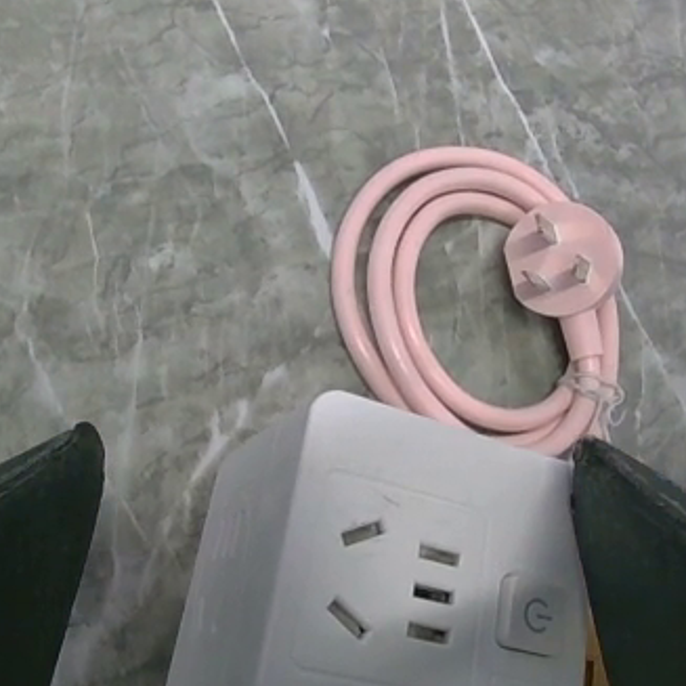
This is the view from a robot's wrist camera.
Estimate how far from the lens the pink three-pin plug is. In meters, please. No need to be exact. Digits only.
Answer: 0.25
From the jaws, how far left or right is the pink three-pin plug? In meters, please. No need to be exact.
Answer: right: 0.07
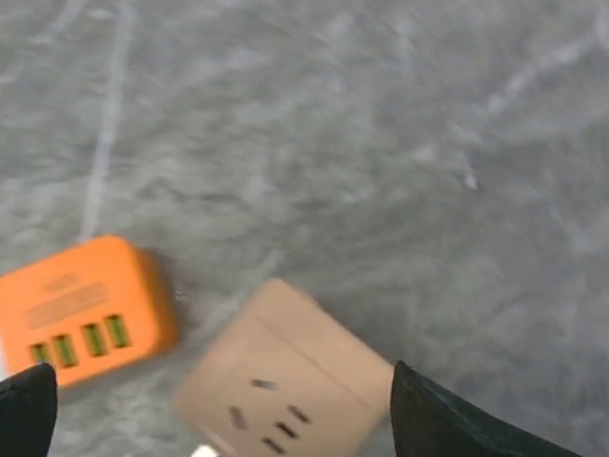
Estimate how far from the lens the beige cube adapter is. In meters, please. No need to be exact. Digits only.
Answer: 0.18
From the jaws, how far left or right is the beige cube adapter? In meters, please. No need to be exact.
Answer: right: 0.02
